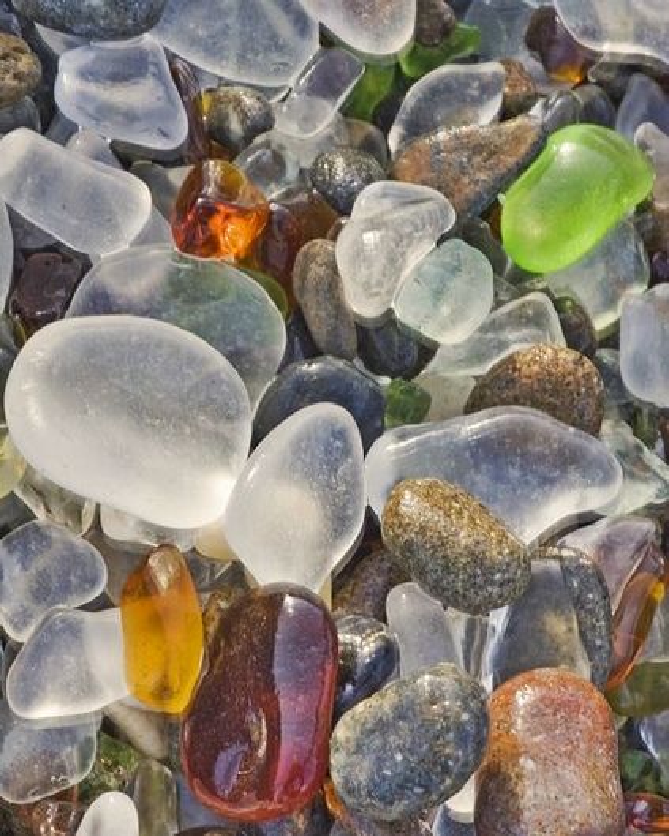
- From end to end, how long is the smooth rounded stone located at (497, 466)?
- 2.6 cm.
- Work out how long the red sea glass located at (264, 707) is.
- 2.2 cm.
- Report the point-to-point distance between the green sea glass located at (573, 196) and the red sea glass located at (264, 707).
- 6.6 cm.
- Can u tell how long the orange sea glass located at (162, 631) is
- 1.6 cm.
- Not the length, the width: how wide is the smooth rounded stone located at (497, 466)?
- 1.1 cm.
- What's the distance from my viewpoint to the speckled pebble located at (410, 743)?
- 18.7 cm.
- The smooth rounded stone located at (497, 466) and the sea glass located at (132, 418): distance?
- 3.7 cm.
